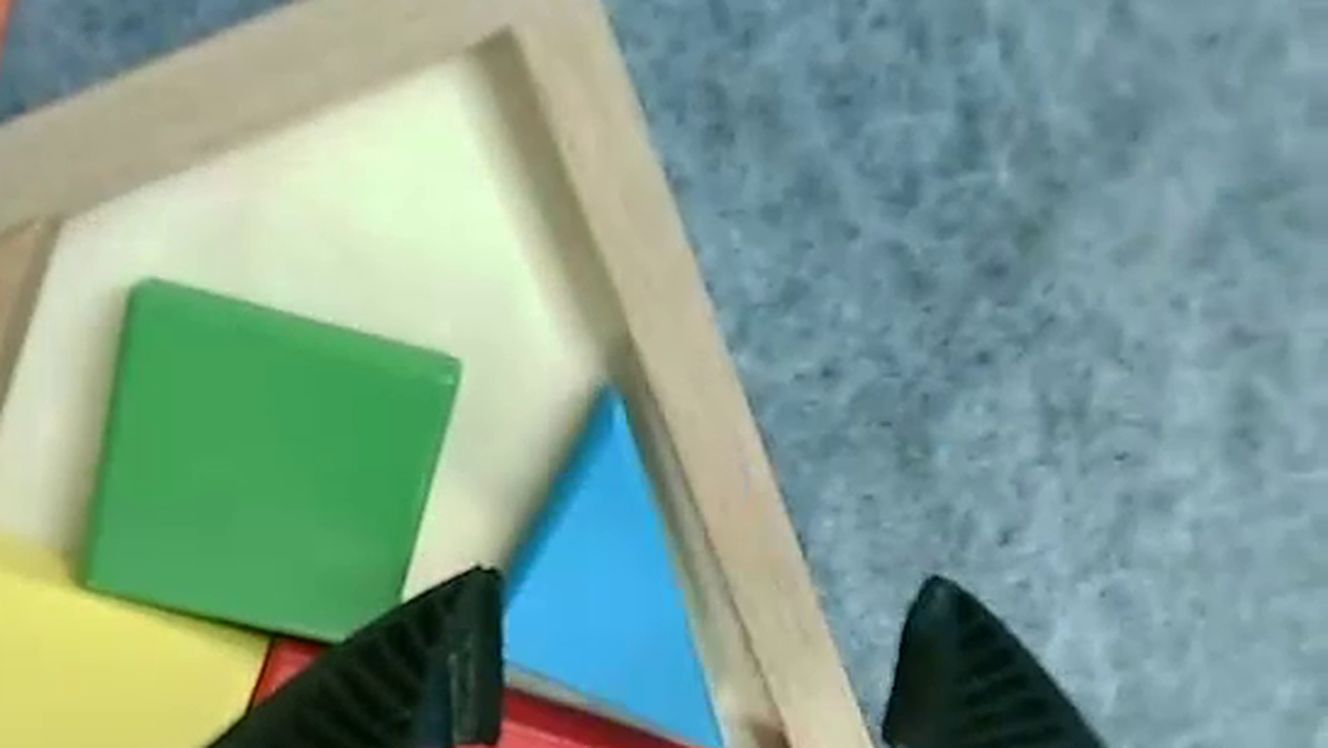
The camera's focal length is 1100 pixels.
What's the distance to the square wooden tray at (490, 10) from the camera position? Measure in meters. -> 0.11 m
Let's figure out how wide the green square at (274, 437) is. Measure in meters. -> 0.03 m
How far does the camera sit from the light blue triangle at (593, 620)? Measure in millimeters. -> 131 mm
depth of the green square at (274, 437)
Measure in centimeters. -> 12 cm
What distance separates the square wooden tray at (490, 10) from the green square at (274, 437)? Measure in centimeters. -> 5 cm
